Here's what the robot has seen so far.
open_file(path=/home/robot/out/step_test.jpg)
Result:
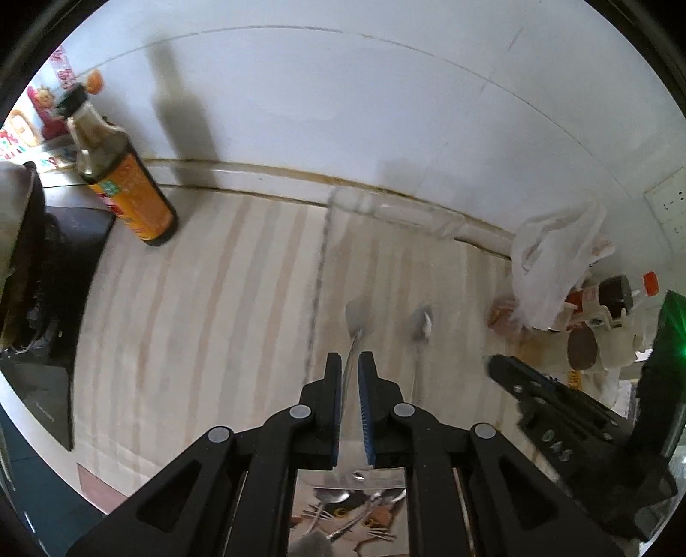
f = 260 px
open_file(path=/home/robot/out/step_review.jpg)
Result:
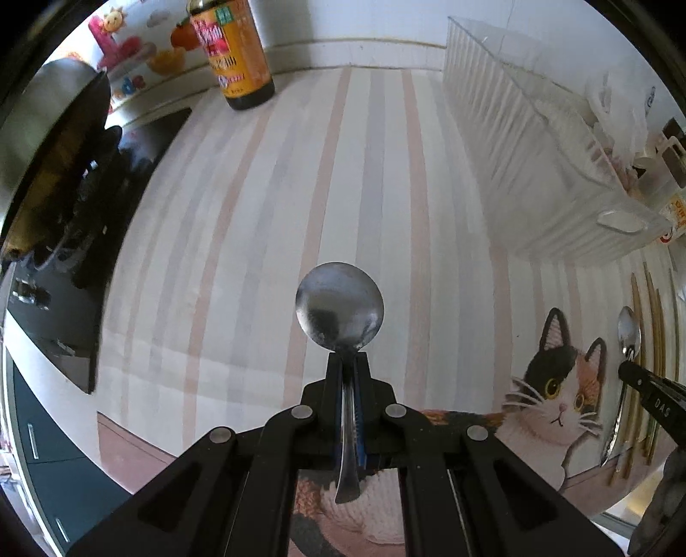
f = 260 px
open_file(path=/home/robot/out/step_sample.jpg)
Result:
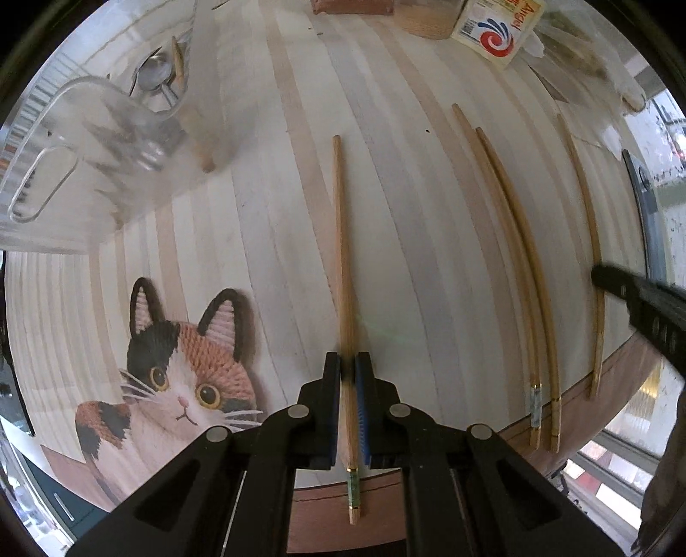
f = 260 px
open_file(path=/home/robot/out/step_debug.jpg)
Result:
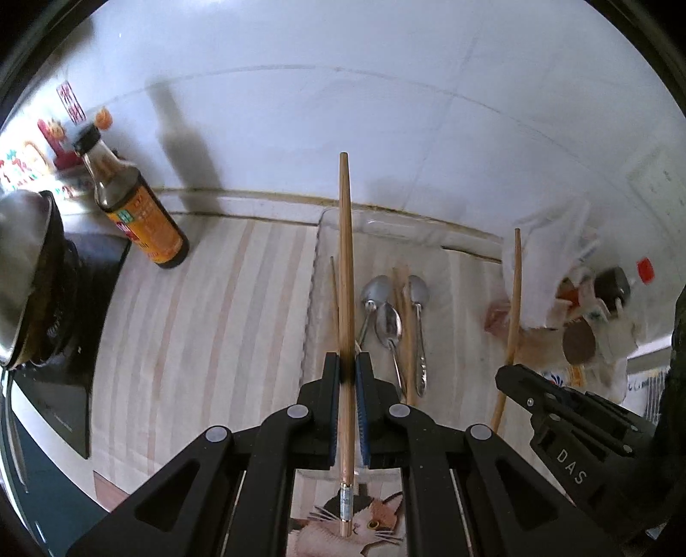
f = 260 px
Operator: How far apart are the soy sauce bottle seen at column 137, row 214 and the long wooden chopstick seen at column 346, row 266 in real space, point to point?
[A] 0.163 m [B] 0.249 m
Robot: B
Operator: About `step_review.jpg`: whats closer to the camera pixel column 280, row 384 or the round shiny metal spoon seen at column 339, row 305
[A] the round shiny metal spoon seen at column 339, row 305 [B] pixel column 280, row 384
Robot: A
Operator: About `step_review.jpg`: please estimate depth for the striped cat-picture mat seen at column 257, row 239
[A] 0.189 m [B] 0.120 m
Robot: A
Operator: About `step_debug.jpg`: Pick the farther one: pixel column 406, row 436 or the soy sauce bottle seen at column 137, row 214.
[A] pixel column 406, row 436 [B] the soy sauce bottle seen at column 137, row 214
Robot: B
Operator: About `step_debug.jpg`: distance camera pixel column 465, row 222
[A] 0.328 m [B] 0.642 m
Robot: A
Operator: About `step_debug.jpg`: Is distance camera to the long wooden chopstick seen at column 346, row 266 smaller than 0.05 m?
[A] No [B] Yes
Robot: A
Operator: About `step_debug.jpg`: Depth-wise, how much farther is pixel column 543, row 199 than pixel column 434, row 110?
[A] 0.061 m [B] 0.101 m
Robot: A
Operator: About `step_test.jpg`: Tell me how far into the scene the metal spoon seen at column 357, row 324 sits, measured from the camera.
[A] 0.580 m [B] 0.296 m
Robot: B
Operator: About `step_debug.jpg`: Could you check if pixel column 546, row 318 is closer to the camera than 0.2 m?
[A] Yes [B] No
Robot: B
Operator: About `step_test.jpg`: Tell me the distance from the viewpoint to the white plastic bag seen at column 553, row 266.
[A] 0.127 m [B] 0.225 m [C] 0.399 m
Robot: B
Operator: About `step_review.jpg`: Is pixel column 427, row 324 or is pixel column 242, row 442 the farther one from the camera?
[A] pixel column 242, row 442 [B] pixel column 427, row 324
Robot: B
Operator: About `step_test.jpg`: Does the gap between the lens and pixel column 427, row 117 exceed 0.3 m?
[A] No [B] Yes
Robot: A
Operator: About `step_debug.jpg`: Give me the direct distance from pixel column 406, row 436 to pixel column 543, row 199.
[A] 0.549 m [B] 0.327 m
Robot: B
